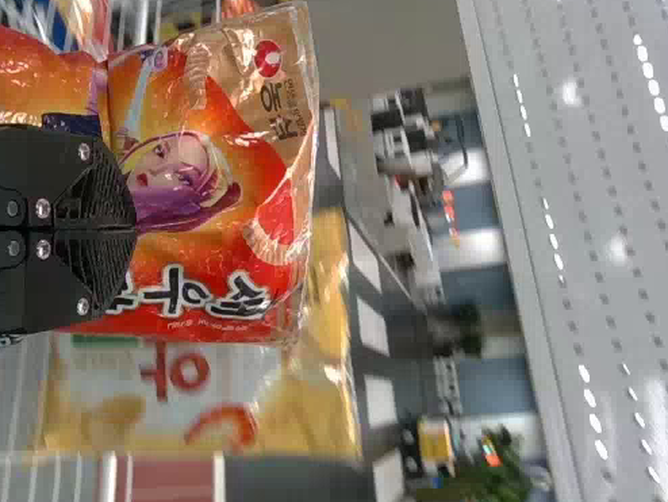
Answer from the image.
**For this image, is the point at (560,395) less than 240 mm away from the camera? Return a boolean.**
false

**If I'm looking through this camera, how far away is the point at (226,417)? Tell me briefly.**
Around 376 mm.

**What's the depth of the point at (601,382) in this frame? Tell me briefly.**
It's roughly 367 mm from the lens.

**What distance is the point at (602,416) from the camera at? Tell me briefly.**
361 mm from the camera.

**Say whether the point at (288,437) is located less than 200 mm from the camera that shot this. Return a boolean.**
false

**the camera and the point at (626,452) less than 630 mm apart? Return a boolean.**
true

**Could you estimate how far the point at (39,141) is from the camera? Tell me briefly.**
122 mm, roughly.

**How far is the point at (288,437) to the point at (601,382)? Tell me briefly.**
It's about 217 mm.

